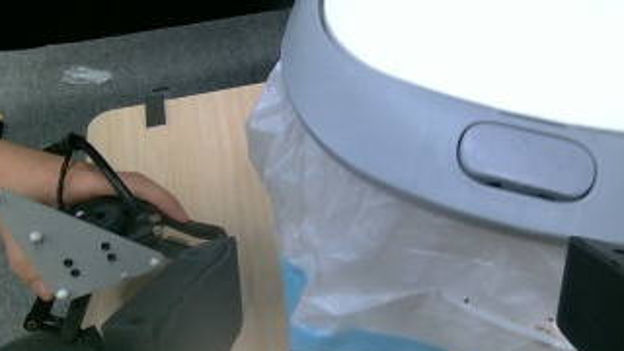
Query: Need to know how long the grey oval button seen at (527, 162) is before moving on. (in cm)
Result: 4.1
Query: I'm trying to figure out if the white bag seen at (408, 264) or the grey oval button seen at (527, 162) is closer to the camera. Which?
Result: grey oval button
